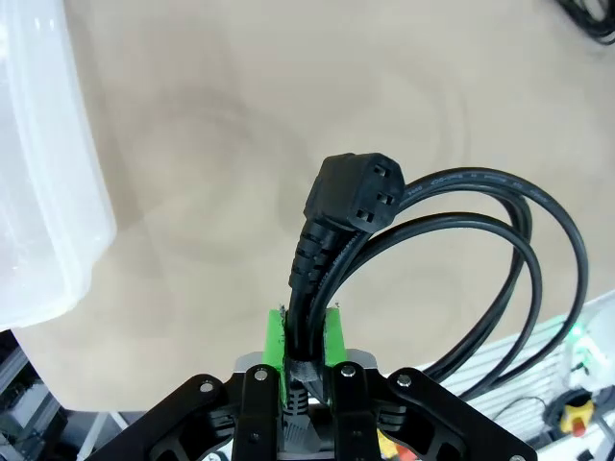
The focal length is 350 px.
Can you tell if the connector @ <353, 191> is more than 0.085 m away from the camera? Answer: Yes
The surface at <479, 405> closer than 0.2 m to the lens? Answer: No
Checking: how far is the connector @ <353, 191> from the surface at <543, 436>, in metres? Answer: About 1.015 m
Estimate the true distance between the surface at <177, 69> and the surface at <286, 196>. Answer in metres. Answer: About 0.151 m
